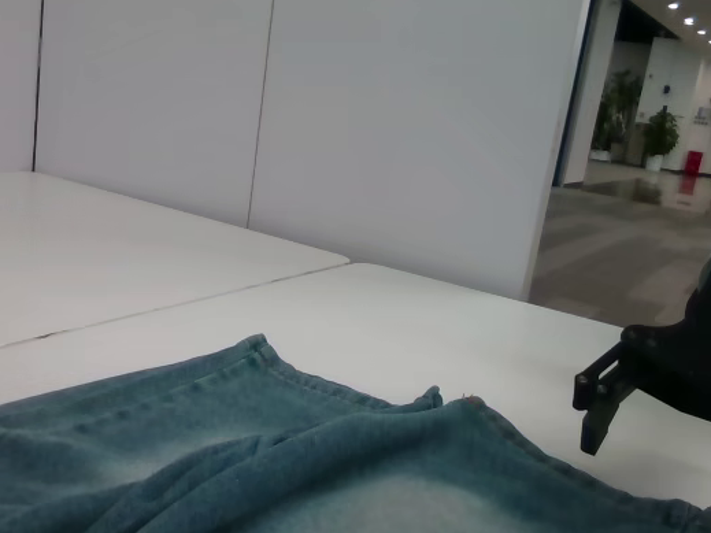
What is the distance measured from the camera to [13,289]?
0.71 metres

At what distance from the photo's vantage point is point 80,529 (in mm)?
337

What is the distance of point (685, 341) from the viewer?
451 millimetres

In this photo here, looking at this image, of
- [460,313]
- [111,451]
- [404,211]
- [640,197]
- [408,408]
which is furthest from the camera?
[640,197]

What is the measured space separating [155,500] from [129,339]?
28.9 centimetres

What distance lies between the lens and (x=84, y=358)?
58.3 centimetres

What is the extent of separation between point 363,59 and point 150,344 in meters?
0.54

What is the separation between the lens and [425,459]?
1.595ft

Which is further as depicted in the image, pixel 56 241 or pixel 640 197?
pixel 640 197

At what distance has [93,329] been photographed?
2.111ft

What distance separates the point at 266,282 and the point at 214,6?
0.46 metres

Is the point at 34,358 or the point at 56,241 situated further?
the point at 56,241

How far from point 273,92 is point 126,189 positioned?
0.29 m

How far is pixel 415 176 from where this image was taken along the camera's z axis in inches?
40.29

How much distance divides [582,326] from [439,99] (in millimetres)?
321

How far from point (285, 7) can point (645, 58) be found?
16.692 feet

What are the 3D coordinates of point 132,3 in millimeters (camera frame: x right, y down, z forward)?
(-314, -371, 1177)

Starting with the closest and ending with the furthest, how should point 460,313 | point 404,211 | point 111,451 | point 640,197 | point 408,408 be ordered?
point 111,451, point 408,408, point 460,313, point 404,211, point 640,197

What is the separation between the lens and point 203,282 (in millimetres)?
818

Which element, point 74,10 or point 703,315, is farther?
point 74,10

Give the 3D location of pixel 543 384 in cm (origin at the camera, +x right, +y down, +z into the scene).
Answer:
(14.9, 9.4, 66.8)

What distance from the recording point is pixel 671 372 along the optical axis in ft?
1.49

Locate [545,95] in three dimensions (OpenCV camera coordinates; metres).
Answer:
(0.212, -0.191, 0.938)
